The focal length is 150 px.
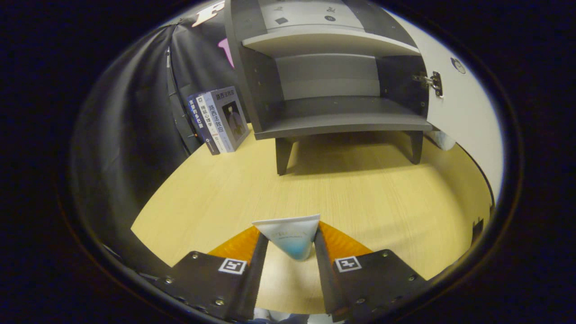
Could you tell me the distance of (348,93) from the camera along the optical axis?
159 mm

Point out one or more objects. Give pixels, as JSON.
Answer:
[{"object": "tube", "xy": [292, 235]}, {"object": "cabinet", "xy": [333, 117]}]

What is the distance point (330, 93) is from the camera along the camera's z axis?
0.534ft

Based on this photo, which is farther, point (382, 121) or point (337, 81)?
point (337, 81)

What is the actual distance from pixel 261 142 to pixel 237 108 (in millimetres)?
78

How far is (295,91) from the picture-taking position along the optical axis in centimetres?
16.4

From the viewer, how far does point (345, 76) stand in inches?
5.64

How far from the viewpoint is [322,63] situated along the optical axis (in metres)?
0.132

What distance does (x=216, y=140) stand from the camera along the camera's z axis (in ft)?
0.616

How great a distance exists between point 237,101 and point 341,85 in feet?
0.512

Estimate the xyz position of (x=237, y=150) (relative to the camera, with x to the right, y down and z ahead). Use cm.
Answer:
(-7.9, -2.9, 20.0)

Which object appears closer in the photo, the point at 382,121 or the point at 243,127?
the point at 382,121

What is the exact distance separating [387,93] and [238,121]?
0.218m

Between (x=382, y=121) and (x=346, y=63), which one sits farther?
(x=346, y=63)

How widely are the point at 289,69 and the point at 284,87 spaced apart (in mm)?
28

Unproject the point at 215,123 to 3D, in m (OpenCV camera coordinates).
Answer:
(-0.101, -0.068, 0.169)

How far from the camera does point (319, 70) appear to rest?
141mm

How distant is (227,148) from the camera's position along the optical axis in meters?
0.197
